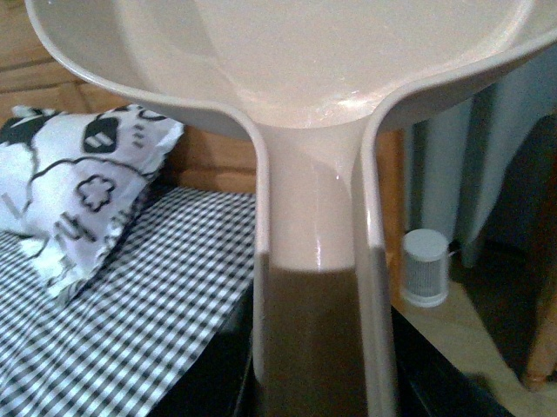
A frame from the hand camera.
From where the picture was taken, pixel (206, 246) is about 58.5 centimetres away.
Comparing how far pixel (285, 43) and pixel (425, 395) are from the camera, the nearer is pixel (425, 395).
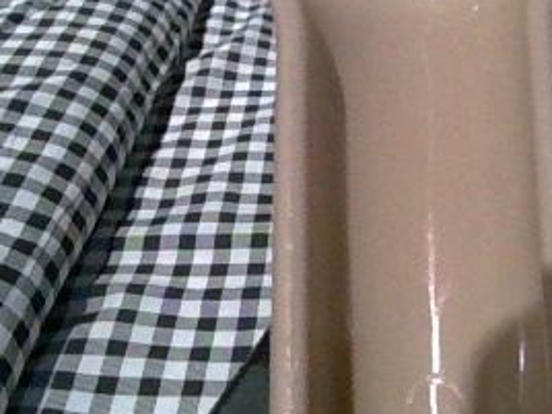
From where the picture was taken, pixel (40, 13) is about 57.9 centimetres away.
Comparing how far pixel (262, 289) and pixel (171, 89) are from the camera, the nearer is pixel (262, 289).
